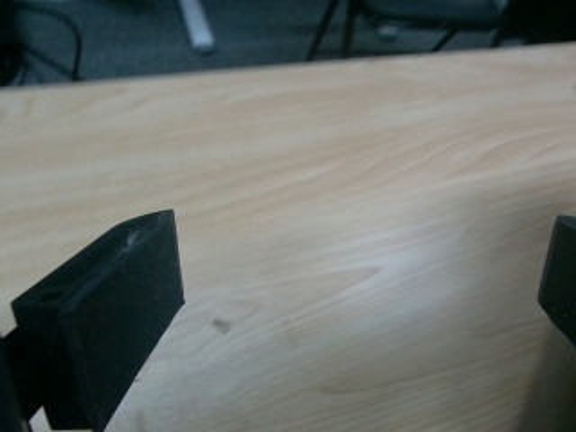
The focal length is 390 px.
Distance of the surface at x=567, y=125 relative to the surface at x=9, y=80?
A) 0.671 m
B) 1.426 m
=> B)
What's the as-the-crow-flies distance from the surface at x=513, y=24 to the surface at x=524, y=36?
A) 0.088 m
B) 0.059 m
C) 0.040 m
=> B)
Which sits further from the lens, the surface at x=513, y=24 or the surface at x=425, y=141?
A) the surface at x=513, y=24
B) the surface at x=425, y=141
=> A)
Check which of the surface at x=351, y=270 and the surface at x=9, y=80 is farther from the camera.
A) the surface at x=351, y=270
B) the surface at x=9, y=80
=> B)
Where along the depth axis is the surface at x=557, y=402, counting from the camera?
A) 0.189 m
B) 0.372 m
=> A)
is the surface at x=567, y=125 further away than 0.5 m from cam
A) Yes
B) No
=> B)
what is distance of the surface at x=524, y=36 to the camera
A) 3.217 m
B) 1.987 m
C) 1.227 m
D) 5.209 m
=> C)
